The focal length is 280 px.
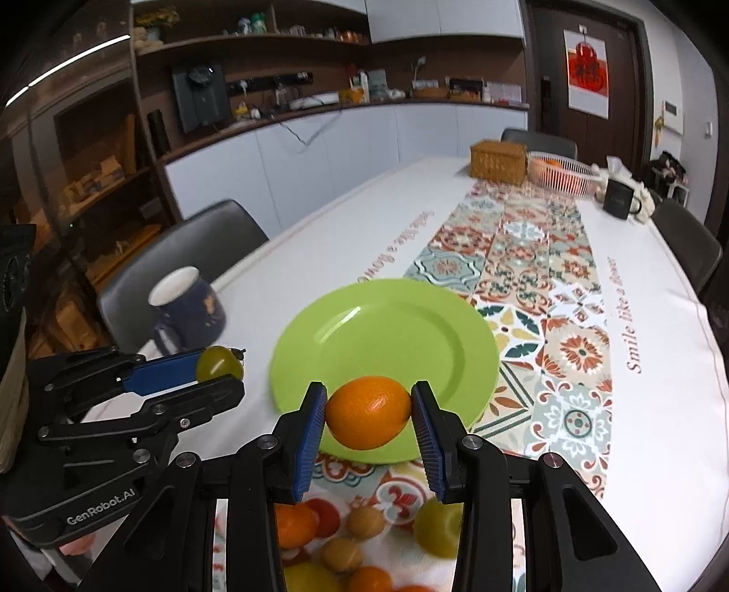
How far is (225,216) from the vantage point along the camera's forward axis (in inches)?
19.47

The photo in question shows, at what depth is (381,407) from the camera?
11.0cm

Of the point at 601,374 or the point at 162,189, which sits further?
the point at 162,189

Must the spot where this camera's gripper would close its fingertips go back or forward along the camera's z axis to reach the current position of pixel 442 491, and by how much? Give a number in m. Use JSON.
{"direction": "back", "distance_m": 0.067}

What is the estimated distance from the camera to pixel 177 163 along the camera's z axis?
0.65 m

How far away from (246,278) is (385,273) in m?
0.23

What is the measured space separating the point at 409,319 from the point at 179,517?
28.5cm

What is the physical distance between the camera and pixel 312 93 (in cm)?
141.6

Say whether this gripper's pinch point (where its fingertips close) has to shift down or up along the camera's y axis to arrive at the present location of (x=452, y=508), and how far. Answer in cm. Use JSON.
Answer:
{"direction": "down", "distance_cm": 8.0}

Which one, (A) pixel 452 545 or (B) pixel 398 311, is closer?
(A) pixel 452 545

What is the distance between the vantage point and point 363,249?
0.45 metres

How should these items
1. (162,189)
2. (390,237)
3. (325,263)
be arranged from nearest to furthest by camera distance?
(325,263) < (390,237) < (162,189)

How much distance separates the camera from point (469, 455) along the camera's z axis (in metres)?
0.07

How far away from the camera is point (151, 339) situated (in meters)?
0.34

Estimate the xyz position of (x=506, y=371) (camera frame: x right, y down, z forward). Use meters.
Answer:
(0.135, 0.056, 0.248)

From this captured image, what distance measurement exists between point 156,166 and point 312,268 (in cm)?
77.6

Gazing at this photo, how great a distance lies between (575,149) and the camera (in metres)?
0.80

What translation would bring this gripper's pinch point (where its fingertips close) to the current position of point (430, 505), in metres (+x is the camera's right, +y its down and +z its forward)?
(0.037, 0.082, 0.012)

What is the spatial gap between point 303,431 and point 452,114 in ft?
6.36

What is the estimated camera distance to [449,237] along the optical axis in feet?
1.48

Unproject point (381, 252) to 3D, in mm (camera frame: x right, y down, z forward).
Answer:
(19, -96, 435)

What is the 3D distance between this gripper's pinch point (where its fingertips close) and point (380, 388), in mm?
16

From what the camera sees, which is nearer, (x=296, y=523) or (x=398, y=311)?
(x=296, y=523)

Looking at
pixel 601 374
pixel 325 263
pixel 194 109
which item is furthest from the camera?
pixel 194 109

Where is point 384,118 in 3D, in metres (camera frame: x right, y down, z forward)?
(0.102, -1.248, 1.479)

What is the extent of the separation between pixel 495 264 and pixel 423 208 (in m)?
0.24

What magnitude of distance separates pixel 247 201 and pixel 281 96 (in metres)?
0.81
